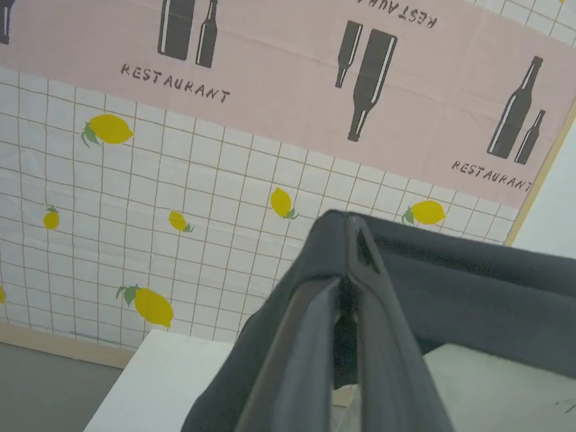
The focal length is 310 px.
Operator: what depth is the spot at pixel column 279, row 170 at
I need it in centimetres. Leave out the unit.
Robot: 58.6
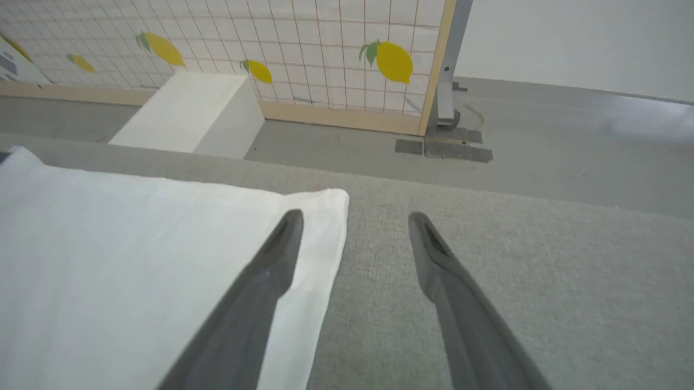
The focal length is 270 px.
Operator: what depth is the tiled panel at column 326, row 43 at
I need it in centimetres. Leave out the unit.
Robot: 58.5
